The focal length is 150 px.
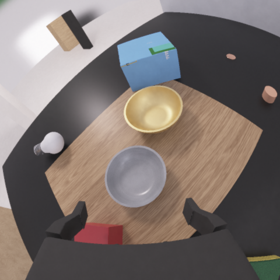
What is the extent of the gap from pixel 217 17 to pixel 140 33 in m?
0.34

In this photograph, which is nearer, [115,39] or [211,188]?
[211,188]

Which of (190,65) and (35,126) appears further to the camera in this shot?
(35,126)

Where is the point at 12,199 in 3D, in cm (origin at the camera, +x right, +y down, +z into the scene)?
(-33.0, 15.9, 26.1)

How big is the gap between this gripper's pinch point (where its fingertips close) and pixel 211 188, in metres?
0.11

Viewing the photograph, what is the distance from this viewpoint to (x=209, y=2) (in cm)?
36.3

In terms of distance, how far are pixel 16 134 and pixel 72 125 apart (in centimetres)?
203.3

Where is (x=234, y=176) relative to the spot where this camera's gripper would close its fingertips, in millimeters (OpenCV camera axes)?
(134, -22, 33)

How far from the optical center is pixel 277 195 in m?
0.14

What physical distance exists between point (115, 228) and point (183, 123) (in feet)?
0.60

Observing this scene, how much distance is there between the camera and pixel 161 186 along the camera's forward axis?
17.4 cm

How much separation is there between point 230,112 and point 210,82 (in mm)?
79

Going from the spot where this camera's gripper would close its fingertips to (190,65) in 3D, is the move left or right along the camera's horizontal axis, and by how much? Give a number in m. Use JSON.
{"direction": "right", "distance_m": 0.120}

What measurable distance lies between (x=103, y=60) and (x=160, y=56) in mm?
256

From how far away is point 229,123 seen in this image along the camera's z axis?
0.21m

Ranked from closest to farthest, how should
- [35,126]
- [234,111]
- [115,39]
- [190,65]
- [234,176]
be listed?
[234,176] < [234,111] < [190,65] < [35,126] < [115,39]

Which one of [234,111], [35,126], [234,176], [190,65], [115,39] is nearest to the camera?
[234,176]

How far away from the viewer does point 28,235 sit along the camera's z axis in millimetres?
204

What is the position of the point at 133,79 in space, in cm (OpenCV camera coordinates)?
(-1.1, -11.8, 26.8)

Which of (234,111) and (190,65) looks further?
(190,65)

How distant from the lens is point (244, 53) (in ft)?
0.89

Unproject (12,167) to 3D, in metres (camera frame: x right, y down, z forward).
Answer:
(-0.374, 0.084, 0.315)

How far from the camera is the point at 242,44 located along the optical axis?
0.29 metres

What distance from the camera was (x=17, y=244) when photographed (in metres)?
0.31

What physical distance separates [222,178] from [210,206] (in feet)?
0.14

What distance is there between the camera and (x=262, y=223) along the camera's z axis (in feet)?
0.42
